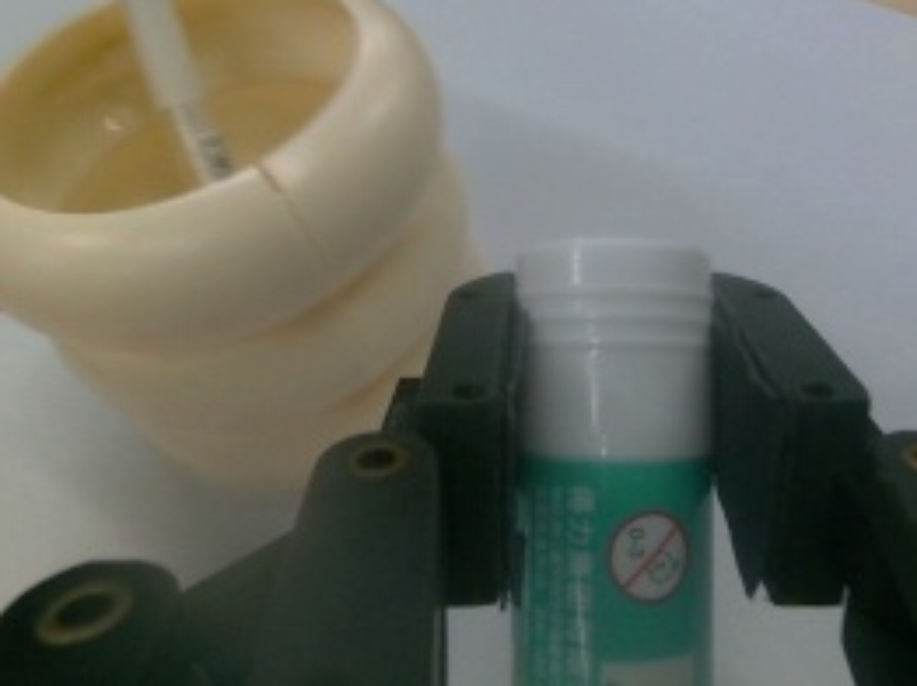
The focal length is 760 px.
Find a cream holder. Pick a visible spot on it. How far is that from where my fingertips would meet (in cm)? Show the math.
Where the fingertips would meet: at (601, 333), depth ≈ 11.2 cm
Cream holder: at (236, 299), depth ≈ 13.6 cm
Ahead = object depth - fingertip depth = 13.6 - 11.2 = 2.4 cm
Right of the fingertips ≈ -6.3 cm
Down from the fingertips ≈ -0.5 cm
Distance = √(ahead² + right² + down²) = √(2.4² + (-6.3)² + (-0.5)²) = 6.8 cm
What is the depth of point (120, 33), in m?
0.178
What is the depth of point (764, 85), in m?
0.282
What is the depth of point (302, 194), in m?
0.134
